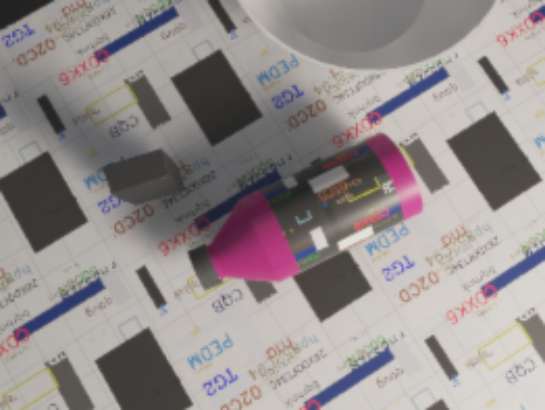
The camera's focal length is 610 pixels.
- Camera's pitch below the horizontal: 85°
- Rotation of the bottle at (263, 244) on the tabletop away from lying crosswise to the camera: 26°
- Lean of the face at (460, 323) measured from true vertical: 90°
